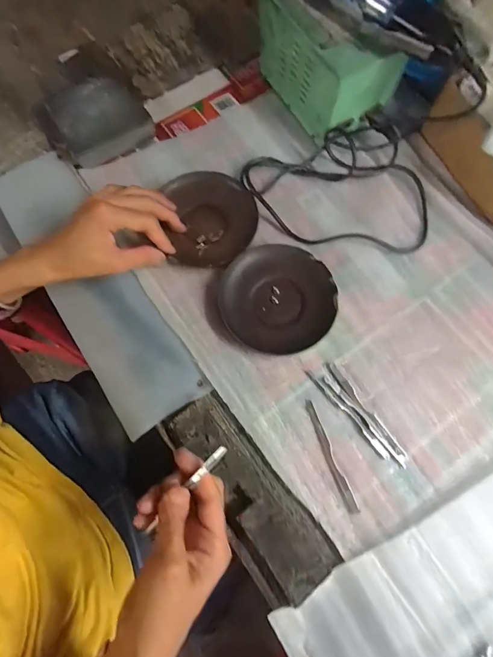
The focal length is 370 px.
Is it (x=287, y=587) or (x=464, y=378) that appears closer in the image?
(x=287, y=587)

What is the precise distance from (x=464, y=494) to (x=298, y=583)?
0.524ft

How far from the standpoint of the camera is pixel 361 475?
0.34 m

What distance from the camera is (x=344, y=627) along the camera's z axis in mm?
297

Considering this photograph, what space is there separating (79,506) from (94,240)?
0.27 m

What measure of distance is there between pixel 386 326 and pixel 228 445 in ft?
0.65

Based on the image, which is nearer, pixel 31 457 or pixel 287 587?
pixel 287 587

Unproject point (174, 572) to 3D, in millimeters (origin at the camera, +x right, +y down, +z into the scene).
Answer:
(-48, 161, 242)

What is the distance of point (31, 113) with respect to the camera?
0.45m

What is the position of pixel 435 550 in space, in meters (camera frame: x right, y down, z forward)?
(0.157, 0.185, 0.306)

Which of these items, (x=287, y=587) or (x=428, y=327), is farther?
(x=428, y=327)

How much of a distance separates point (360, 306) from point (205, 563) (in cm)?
26.9

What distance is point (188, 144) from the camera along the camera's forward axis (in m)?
0.45

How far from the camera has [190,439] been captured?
12.77 inches

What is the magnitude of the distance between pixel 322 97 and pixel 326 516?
0.42 m

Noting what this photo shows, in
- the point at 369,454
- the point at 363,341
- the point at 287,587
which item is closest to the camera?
the point at 287,587

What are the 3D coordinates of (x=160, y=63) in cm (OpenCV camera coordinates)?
(-11.3, -34.9, 48.4)

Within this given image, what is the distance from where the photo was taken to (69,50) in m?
0.49

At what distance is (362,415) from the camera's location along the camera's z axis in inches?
13.64

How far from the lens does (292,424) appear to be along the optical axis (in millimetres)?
348

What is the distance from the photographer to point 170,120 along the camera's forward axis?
460mm

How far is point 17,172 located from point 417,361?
0.49m

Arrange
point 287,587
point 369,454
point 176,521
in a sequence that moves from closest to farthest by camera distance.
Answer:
point 176,521
point 287,587
point 369,454
